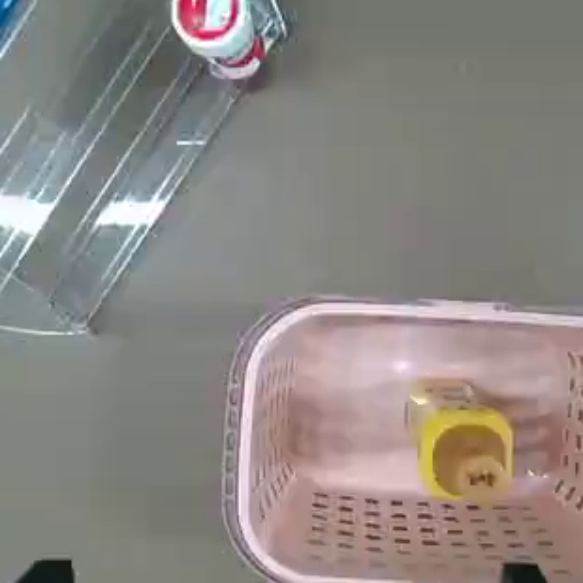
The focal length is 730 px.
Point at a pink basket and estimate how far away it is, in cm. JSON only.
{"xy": [330, 506], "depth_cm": 61.6}
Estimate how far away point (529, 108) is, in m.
0.63
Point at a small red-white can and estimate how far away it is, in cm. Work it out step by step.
Pixel: (211, 17)
Endpoints: (187, 42), (250, 11)
Apparent size = sqrt((250 - 187)^2 + (42 - 11)^2) = 70 px
Real size ≈ 4.9 cm
Distance = focal length * real size / apparent size = 730 * 4.9 / 70 = 51.1 cm
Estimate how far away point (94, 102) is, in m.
0.63
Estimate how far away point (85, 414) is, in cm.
66.1
